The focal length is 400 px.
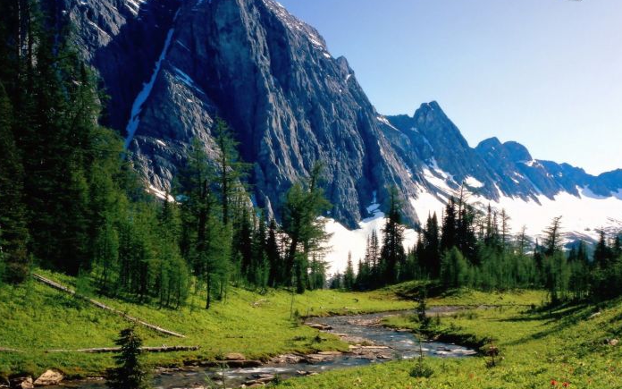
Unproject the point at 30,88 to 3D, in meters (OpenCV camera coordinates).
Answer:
(-34.32, -13.04, 48.89)

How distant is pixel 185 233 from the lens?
65637 millimetres

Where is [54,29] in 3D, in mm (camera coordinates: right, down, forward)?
(-34036, -21870, 52799)

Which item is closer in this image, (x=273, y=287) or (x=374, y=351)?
(x=374, y=351)

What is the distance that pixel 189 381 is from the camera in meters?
25.4

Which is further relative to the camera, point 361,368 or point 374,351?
point 374,351

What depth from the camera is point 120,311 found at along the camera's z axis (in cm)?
3677

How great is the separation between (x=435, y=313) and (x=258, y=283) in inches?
1222

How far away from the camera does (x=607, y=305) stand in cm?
4209

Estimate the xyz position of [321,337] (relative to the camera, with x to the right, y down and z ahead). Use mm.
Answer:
(1070, 14882, 42299)

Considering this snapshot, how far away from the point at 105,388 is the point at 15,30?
53.7m

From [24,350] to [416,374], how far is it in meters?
24.2

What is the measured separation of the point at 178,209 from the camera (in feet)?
219

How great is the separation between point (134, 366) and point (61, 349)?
1156cm

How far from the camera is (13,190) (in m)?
36.3

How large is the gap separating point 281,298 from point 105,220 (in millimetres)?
34326

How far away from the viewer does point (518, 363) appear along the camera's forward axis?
84.5ft

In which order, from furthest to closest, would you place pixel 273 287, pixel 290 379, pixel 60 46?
pixel 273 287 → pixel 60 46 → pixel 290 379

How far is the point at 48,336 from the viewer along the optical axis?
29280 millimetres

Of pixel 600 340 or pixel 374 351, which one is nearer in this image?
pixel 600 340

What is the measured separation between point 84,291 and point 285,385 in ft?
75.9

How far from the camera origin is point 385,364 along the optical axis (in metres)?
28.9

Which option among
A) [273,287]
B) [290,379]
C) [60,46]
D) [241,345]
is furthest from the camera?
[273,287]
